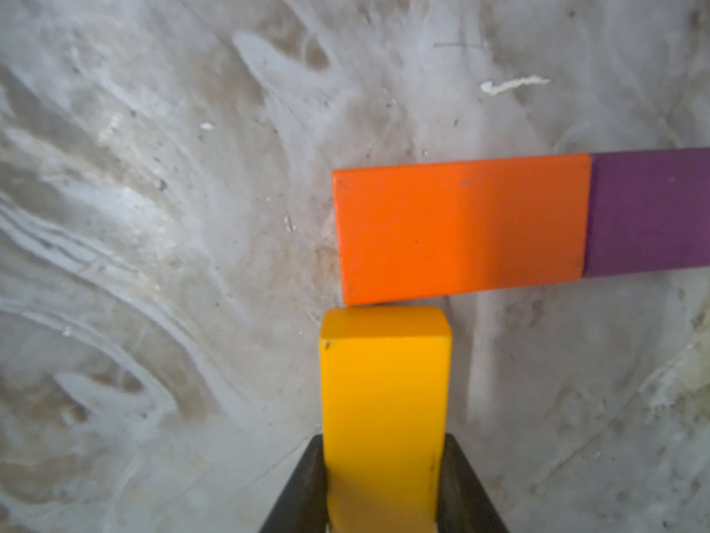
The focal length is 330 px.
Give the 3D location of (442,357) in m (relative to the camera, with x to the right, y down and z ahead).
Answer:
(0.020, 0.019, 0.072)

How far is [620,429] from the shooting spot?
4.26 inches

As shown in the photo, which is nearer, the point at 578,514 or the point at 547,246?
the point at 547,246

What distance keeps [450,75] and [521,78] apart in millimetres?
19

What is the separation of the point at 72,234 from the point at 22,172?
0.60 inches

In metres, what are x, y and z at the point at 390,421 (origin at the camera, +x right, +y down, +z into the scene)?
(0.009, 0.034, 0.077)

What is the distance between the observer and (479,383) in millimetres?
101

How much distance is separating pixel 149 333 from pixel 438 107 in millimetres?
94

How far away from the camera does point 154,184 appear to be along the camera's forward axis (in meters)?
0.084

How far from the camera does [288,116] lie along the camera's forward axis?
81 mm

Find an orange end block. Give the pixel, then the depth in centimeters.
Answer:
[462,231], 7.4 centimeters

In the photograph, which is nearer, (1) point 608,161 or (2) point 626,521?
(1) point 608,161

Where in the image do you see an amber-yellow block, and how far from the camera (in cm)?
(383, 380), 7.4 cm

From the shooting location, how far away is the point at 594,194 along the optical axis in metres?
0.074

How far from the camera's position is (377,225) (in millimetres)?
73

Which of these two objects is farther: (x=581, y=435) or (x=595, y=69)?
(x=581, y=435)

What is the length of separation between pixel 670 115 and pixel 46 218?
0.534 ft

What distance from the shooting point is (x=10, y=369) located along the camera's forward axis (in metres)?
0.094

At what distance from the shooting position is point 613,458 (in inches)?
4.38
